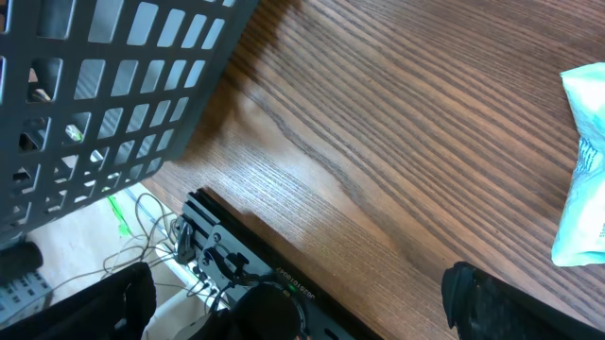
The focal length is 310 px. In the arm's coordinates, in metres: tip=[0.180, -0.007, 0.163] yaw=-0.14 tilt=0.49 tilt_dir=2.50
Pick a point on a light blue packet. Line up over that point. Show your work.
Light blue packet: pixel (583, 179)
Where the gripper would land: (393, 168)
Error right in the image ≈ 0.115 m
Error up in the image ≈ 0.009 m, ignoring height (the point only appears below the landing spot because of the viewpoint)
Image right, in the arm's axes = (cos(yaw), sin(yaw)) = (cos(-0.14), sin(-0.14)) = (0.990, -0.140)
Image up, in the arm's axes = (-sin(yaw), cos(yaw)) = (0.140, 0.990)
Move = error right × image right + error up × image up = 0.115 × (0.990, -0.140) + 0.009 × (0.140, 0.990) = (0.115, -0.007) m
Goal = tip + move = (0.180, -0.007) + (0.115, -0.007) = (0.295, -0.014) m
Length of the move = √(0.115² + (-0.007)²) = 0.115 m
Lined up before the move (within 0.02 m)? 0.115 ≥ 0.02, so no
